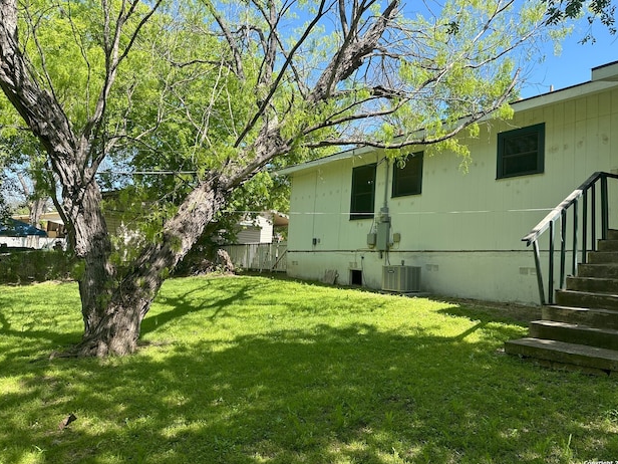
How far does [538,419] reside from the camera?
118 inches

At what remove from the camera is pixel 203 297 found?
948 cm

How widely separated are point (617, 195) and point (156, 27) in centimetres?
742

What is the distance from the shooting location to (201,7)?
691 cm

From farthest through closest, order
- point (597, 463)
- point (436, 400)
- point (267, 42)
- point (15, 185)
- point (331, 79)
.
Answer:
point (15, 185)
point (267, 42)
point (331, 79)
point (436, 400)
point (597, 463)

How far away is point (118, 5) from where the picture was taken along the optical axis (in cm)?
753

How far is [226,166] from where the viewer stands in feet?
17.9

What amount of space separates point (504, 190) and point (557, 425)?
613 centimetres

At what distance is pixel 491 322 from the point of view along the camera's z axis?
6288mm

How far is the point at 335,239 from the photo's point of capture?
12545mm

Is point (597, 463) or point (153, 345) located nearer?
point (597, 463)

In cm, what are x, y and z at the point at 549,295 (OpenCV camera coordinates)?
(273, 72, 509)

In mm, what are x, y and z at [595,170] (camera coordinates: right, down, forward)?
(4496, -968, 7050)

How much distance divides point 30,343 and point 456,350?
524 centimetres

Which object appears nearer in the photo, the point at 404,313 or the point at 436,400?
the point at 436,400

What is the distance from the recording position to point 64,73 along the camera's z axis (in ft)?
19.0

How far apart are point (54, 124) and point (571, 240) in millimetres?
7476

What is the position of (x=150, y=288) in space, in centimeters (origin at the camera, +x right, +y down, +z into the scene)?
(-182, 65, 517)

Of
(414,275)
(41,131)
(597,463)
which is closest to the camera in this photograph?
(597,463)

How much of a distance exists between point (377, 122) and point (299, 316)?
326 cm

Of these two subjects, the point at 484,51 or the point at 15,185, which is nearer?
the point at 484,51

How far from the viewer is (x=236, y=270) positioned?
16.0 metres

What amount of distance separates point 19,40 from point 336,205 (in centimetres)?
859
